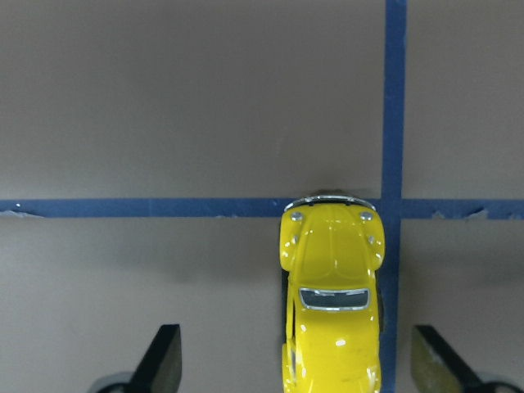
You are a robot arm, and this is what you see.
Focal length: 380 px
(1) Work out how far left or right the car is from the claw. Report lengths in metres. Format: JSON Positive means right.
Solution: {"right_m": 0.017}
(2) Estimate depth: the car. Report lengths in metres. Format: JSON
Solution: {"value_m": 0.168}
